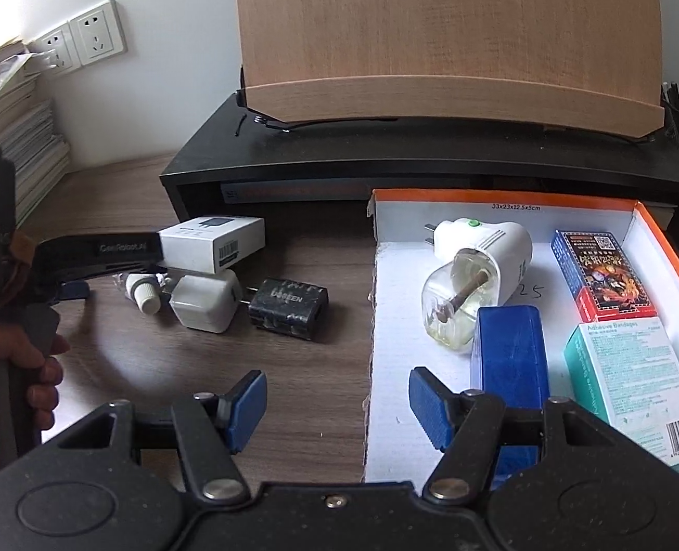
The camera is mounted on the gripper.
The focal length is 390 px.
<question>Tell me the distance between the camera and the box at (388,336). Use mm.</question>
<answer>about 244 millimetres</answer>
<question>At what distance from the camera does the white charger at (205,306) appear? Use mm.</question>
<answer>about 247 millimetres</answer>
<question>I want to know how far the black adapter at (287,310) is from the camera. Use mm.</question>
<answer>about 245 millimetres</answer>
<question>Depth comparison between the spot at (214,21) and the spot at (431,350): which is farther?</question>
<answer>the spot at (214,21)</answer>
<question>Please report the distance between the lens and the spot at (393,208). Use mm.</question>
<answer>about 284 millimetres</answer>
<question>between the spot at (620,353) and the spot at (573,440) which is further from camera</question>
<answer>the spot at (620,353)</answer>
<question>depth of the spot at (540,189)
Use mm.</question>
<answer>about 267 millimetres</answer>
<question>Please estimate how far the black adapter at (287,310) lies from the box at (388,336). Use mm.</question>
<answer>about 66 millimetres</answer>
